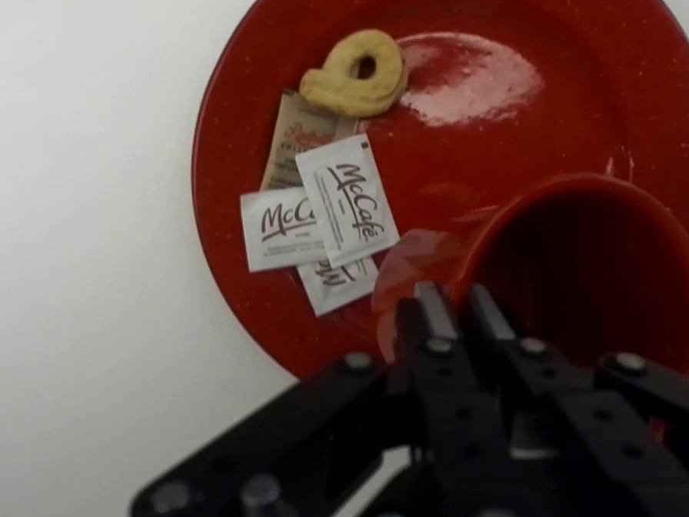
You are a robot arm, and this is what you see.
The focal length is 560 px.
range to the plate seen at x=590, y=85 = 29.5 cm
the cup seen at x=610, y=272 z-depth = 21.3 cm
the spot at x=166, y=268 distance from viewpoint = 33.5 cm
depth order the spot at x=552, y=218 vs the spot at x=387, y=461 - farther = The spot at x=387, y=461
